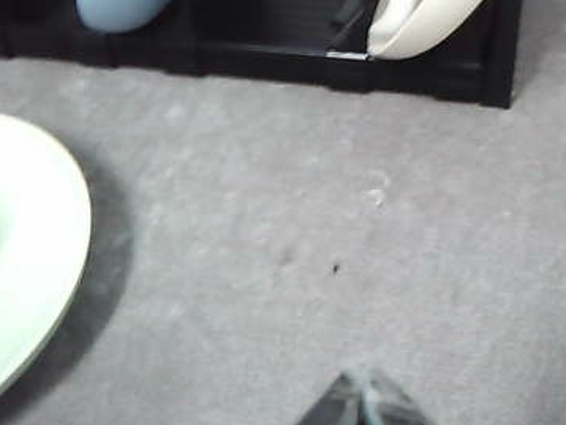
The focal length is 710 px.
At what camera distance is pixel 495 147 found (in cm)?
36.0

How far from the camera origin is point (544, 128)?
1.189ft

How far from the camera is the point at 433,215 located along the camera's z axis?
0.339m

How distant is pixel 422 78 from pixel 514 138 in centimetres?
6.0

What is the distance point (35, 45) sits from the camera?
0.451m

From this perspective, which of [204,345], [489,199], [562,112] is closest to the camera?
[204,345]

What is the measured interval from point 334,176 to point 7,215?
0.552 ft

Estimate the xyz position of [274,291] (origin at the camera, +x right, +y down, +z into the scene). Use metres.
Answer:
(-0.004, 0.036, 0.327)

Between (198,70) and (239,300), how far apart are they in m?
0.159

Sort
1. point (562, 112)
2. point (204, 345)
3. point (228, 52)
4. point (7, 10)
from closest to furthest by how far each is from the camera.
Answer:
1. point (204, 345)
2. point (562, 112)
3. point (228, 52)
4. point (7, 10)

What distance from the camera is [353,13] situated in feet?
1.285

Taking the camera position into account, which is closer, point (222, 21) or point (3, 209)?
point (3, 209)

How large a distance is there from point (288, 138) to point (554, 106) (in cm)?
14.3

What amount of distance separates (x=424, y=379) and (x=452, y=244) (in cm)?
7.1

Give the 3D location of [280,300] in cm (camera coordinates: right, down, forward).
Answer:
(-0.1, 4.0, 32.3)

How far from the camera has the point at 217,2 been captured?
1.443 feet

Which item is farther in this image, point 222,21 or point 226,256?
point 222,21

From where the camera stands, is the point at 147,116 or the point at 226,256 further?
the point at 147,116

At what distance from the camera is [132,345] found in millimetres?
322

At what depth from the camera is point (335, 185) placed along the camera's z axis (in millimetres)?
360

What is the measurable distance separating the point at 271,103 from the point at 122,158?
8.6cm

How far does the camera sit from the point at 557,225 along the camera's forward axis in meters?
0.323

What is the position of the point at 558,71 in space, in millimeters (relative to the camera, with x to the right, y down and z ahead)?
(153, -78, 387)
